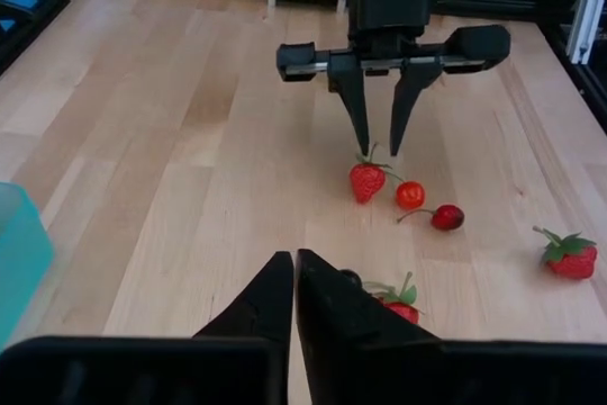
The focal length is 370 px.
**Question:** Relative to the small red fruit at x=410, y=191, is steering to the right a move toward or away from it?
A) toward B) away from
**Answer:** A

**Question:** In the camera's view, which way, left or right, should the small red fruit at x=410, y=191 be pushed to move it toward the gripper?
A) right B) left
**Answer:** B

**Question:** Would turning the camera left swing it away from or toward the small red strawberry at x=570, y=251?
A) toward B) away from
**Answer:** B

